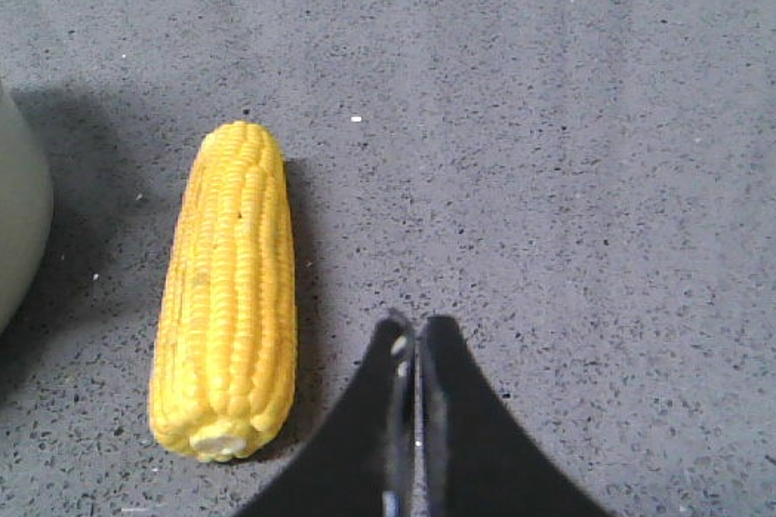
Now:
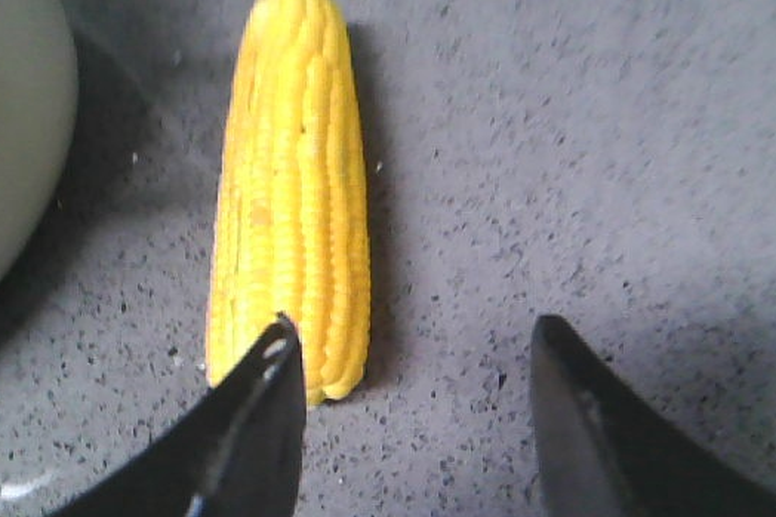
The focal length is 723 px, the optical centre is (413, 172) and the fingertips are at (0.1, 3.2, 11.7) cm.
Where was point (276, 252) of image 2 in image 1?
[213, 305]
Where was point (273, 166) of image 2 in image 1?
[213, 242]
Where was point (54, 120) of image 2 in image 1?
[30, 233]
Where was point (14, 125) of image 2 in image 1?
out of view
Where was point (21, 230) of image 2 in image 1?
out of view
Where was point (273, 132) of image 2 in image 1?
[215, 218]
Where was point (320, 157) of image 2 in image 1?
[254, 235]
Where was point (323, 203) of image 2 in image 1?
[255, 268]
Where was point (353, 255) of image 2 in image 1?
[280, 311]
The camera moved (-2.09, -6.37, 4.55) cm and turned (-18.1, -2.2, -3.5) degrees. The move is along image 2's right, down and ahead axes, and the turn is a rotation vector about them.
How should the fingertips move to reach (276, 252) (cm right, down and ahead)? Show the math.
Same point in image 1: (213, 305)
Lens distortion: small
Without the rotation = (213, 305) rotated by (18.1, 2.2, 3.5) degrees = (243, 63)
Disparity in y = 63 − 252 = -189 px
Pixels from centre = 63 − 172 = -109 px
Depth = (focal length × move down − pixels from centre × move ahead) / disparity = (723 × (-6.37) − (-109) × 4.55) / (-189) = (-4605.51 − (-495.95)) / (-189) = -4109.56 / (-189) = 21.7 cm
Right of the camera = (x − centre x) × depth / focal length = (276 − 413) × 21.7 / 723 = -4.1 cm
Down from the camera = (y − centre y) × depth / focal length = (252 − 172) × 21.7 / 723 = 2.4 cm
Offset = (right, down, depth) − fingertips = (-4.1, 2.4, 21.7) − (0.1, 3.2, 11.7) = (-4.2, -0.8, 10.0) cm
Between the fingers? no
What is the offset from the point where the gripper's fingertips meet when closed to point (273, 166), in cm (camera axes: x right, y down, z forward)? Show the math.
Same point in image 1: (213, 242)
Lens distortion: small
Without the rotation = (213, 242) rotated by (18.1, 2.2, 3.5) degrees = (242, 0)
Disparity in y = 0 − 166 = -166 px
Pixels from centre = 0 − 172 = -172 px
Depth = (focal length × move down − pixels from centre × move ahead) / disparity = (723 × (-6.37) − (-172) × 4.55) / (-166) = (-4605.51 − (-782.6)) / (-166) = -3822.91 / (-166) = 23.0 cm
Right of the camera = (x − centre x) × depth / focal length = (273 − 413) × 23.0 / 723 = -4.5 cm
Down from the camera = (y − centre y) × depth / focal length = (166 − 172) × 23.0 / 723 = -0.2 cm
Offset = (right, down, depth) − fingertips = (-4.5, -0.2, 23.0) − (0.1, 3.2, 11.7) = (-4.6, -3.4, 11.3) cm
Between the fingers? no
